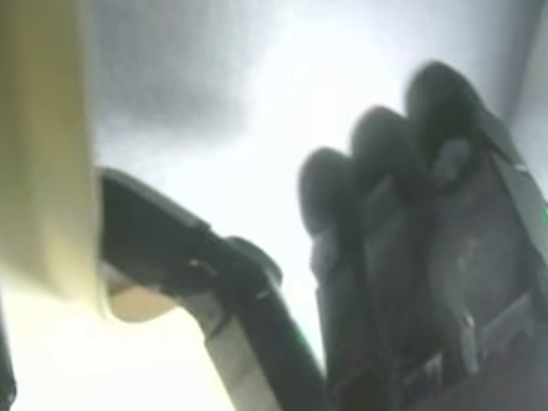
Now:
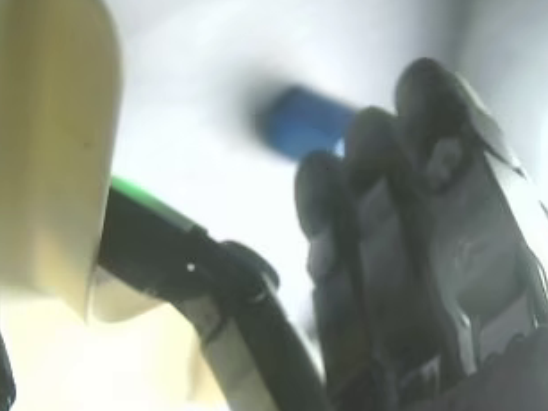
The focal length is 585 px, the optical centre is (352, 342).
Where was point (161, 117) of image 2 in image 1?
[287, 199]
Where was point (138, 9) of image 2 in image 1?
[291, 113]
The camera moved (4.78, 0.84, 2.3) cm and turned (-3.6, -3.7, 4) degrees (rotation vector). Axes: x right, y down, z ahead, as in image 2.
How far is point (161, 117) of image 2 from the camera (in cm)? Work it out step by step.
Match in image 1: (287, 199)
Lens distortion: small
Corrected for the turn = (287, 199) rotated by (3.6, 3.7, -4) degrees = (313, 164)
Disparity in x = 313 - 161 = 152 px
Pixels from centre = 313 - 352 = -39 px
Depth = (focal length × move right - pixels from centre × move ahead) / disparity = (585 × 4.78 - (-39) × 2.3) / 152 = (2796.3 - (-89.7)) / 152 = 2886 / 152 = 19.0 cm
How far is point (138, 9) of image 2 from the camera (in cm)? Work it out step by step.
Match in image 1: (291, 113)
Lens distortion: small
Corrected for the turn = (291, 113) rotated by (3.6, 3.7, -4) degrees = (310, 75)
Disparity in x = 310 - 138 = 172 px
Pixels from centre = 310 - 352 = -42 px
Depth = (focal length × move right - pixels from centre × move ahead) / disparity = (585 × 4.78 - (-42) × 2.3) / 172 = (2796.3 - (-96.6)) / 172 = 2892.9 / 172 = 16.8 cm
